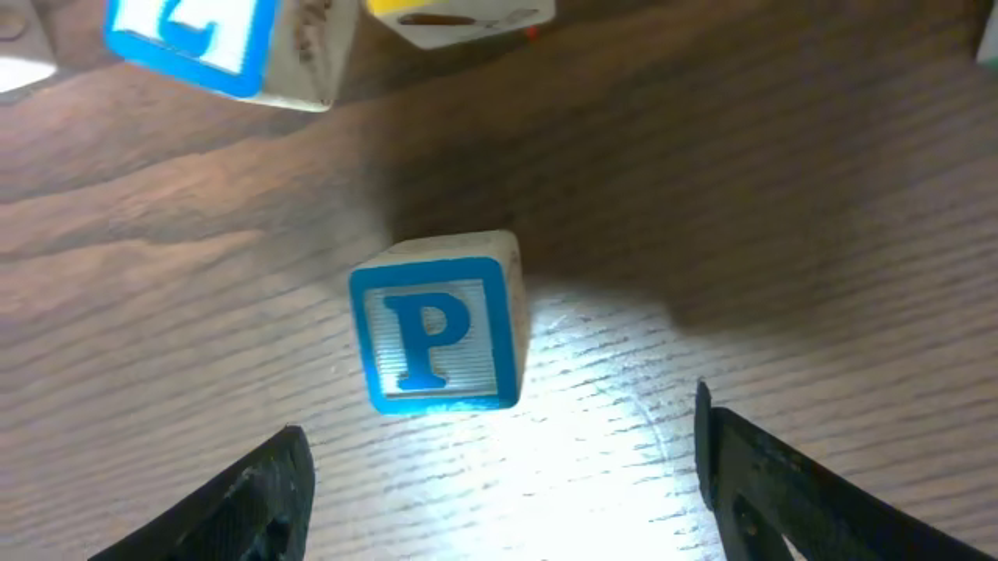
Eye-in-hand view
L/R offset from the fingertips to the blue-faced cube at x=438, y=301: Left by 1.0 cm.
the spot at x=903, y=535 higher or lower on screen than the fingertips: Lower.
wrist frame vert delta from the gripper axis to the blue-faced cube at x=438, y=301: Up by 2.9 cm.
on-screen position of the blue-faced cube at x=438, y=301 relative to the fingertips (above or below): Above.
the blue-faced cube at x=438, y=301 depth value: 9.1 cm.
